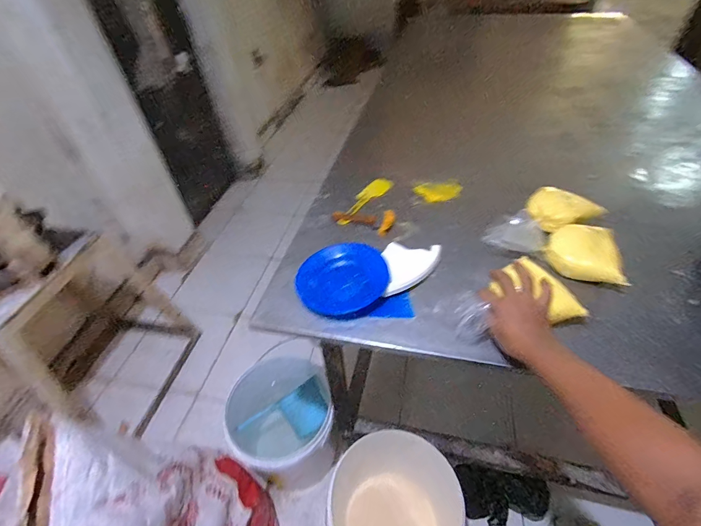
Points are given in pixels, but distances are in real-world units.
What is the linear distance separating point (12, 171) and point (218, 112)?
1152 millimetres

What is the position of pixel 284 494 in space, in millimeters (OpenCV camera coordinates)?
(-218, 769, 1182)

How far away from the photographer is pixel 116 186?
62.41 inches

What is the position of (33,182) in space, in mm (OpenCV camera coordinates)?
(-1208, -305, 1353)

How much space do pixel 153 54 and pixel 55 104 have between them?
63.2cm

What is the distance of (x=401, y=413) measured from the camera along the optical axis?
112.5cm

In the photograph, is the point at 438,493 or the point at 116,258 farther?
the point at 116,258

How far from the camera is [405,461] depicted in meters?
1.101

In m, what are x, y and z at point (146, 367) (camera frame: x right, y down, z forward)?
(-0.926, 0.474, 1.617)

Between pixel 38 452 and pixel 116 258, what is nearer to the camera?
pixel 38 452

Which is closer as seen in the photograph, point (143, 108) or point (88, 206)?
point (88, 206)

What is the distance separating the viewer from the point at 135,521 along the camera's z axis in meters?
0.668

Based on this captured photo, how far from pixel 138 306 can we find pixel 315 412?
1.111 meters

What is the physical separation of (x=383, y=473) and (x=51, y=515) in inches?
32.60

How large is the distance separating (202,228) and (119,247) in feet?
1.493

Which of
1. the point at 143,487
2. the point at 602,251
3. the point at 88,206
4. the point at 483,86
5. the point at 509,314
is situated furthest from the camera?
the point at 88,206

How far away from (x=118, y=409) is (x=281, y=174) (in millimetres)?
1666

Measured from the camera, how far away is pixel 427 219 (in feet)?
2.478

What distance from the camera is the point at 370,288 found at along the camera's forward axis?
0.625 metres

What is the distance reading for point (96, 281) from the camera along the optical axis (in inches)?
59.59

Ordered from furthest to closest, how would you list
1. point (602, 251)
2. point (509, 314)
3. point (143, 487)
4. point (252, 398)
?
point (252, 398) > point (143, 487) > point (602, 251) > point (509, 314)

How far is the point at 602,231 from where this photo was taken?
629 mm

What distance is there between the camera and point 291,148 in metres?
2.500
